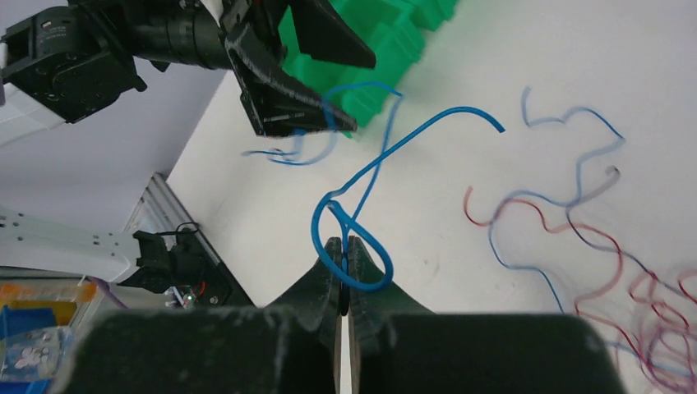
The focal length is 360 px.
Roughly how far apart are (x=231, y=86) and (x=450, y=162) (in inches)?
20.06

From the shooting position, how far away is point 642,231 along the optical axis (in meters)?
0.327

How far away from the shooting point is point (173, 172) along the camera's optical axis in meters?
0.791

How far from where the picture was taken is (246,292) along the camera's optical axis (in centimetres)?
59.1

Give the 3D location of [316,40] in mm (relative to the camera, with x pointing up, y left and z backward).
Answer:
(149, 29, -334)

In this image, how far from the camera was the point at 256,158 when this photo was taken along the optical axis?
64.6 cm

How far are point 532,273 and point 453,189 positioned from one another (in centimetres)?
13.0

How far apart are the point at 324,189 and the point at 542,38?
0.345 m

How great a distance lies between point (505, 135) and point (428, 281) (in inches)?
7.73

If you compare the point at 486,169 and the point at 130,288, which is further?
the point at 130,288

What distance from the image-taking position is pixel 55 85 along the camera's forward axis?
0.275m

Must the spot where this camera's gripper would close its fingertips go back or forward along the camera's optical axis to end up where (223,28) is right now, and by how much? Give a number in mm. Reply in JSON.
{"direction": "forward", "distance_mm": 86}

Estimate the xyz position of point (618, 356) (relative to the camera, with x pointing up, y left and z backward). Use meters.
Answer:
(-0.147, -0.250, -0.318)

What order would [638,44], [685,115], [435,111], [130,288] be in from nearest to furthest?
1. [685,115]
2. [638,44]
3. [435,111]
4. [130,288]

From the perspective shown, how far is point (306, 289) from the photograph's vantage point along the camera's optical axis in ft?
0.285

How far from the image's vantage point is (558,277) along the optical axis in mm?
356

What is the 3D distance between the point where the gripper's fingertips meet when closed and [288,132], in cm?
18.0

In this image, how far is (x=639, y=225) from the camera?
0.329 m

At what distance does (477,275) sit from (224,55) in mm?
341

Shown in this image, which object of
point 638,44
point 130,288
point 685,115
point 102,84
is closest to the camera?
point 102,84

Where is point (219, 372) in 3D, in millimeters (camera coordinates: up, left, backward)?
(-14, 10, -29)

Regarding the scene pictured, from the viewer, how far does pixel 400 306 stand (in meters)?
0.075

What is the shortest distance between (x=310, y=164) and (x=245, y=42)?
1.118 feet

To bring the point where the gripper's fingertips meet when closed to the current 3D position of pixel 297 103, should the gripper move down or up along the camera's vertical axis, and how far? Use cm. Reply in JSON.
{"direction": "up", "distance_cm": 9.4}

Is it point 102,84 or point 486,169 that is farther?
point 486,169

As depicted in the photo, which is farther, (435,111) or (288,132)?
(435,111)

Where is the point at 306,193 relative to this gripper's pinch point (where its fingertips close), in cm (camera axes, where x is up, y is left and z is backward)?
(2.5, 6.2, -41.4)
